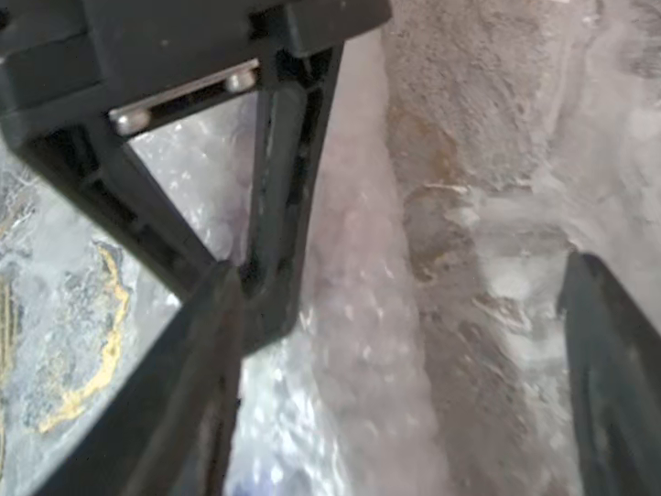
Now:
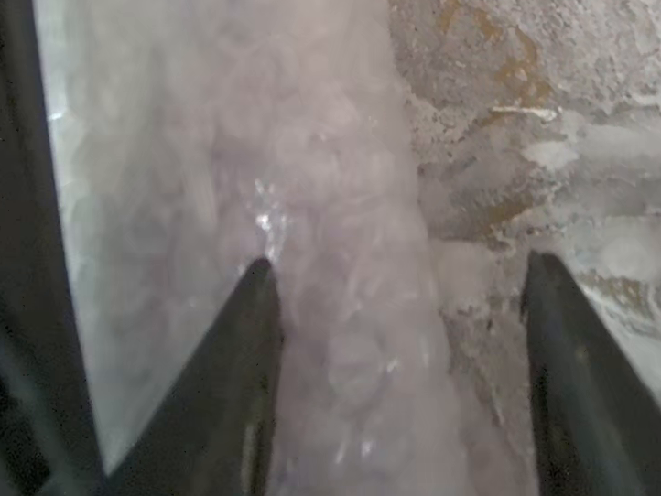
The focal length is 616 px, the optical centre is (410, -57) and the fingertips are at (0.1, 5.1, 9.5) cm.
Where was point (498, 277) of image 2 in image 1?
[424, 300]
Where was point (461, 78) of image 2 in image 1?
[405, 163]
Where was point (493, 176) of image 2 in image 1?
[423, 230]
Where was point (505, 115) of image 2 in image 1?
[434, 190]
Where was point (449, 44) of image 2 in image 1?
[397, 139]
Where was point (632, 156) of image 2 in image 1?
[513, 218]
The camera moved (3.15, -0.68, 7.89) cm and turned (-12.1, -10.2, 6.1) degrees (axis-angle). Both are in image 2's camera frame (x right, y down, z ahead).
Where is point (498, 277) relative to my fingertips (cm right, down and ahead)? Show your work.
Match in image 1: (424, 300)
Lens distortion: small
Without the rotation = (424, 300) rotated by (12.1, 10.2, -6.1) degrees = (558, 140)
Shift in y = 140 - 277 = -137 px
Pixels from centre = 140 - (-57) = 197 px
Depth = (focal length * move down - pixels from centre * move ahead) / shift = (616 * (-0.68) - 197 * 7.89) / (-137) = (-418.88 - 1554.33) / (-137) = -1973.21 / (-137) = 14.4 cm
Right of the camera: about 2.1 cm
Down from the camera: about 7.3 cm
From the fingertips = (right, down, depth) - fingertips = (2.1, 7.3, 14.4) - (0.1, 5.1, 9.5) = (2.0, 2.2, 4.9) cm
Would closing now pinch that exact spot? no
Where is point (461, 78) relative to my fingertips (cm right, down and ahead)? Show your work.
Match in image 1: (405, 163)
Lens distortion: small
Without the rotation = (405, 163) rotated by (12.1, 10.2, -6.1) degrees = (529, 21)
Shift in x = 529 - 461 = 68 px
Pixels from centre = 529 - 410 = 119 px
Depth = (focal length * move right - pixels from centre * move ahead) / shift = (616 * 3.15 - 119 * 7.89) / 68 = (1940.4 - 938.91) / 68 = 1001.49 / 68 = 14.7 cm
Right of the camera: about 1.2 cm
Down from the camera: about 3.0 cm
From the fingertips = (right, down, depth) - fingertips = (1.2, 3.0, 14.7) - (0.1, 5.1, 9.5) = (1.1, -2.1, 5.2) cm
Would closing now pinch that exact spot? no
